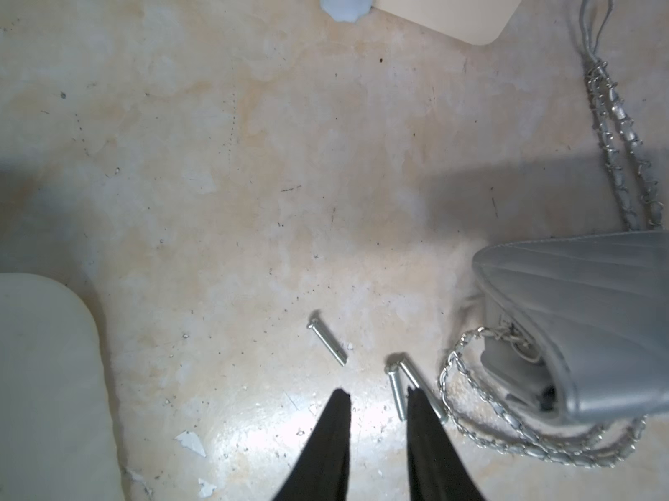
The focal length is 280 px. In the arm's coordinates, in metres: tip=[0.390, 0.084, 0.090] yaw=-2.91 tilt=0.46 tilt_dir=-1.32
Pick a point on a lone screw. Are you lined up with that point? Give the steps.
Lone screw: at (328, 342)
Where the gripper would land: (365, 334)
Gap right in the image ≈ -0.022 m
Gap up in the image ≈ -0.004 m
Image right, in the arm's axes = (cos(yaw), sin(yaw)) = (cos(-2.91), sin(-2.91)) = (-0.973, -0.230)
Image up, in the arm's axes = (-sin(yaw), cos(yaw)) = (0.230, -0.973)
Move = gap right × image right + gap up × image up = -0.022 × (-0.973, -0.230) + (-0.004) × (0.230, -0.973) = (0.020, 0.009) m
New position = tip + move = (0.390, 0.084) + (0.020, 0.009) = (0.410, 0.093) m
Distance to move = √(0.020² + 0.009²) = 0.022 m
Lined up (within 0.02 m)? 0.022 ≥ 0.02, so no
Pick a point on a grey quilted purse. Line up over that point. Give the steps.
Grey quilted purse: at (630, 320)
Where the gripper would land: (365, 334)
Gap right in the image ≈ 0.089 m
Gap up in the image ≈ 0.027 m
Image right, in the arm's axes = (cos(yaw), sin(yaw)) = (cos(-2.91), sin(-2.91)) = (-0.973, -0.230)
Image up, in the arm's axes = (-sin(yaw), cos(yaw)) = (0.230, -0.973)
Move = gap right × image right + gap up × image up = 0.089 × (-0.973, -0.230) + 0.027 × (0.230, -0.973) = (-0.080, -0.047) m
New position = tip + move = (0.390, 0.084) + (-0.080, -0.047) = (0.310, 0.037) m
Distance to move = √((-0.080)² + (-0.047)²) = 0.093 m
Already lined up (within 0.02 m)? 0.093 ≥ 0.02, so no
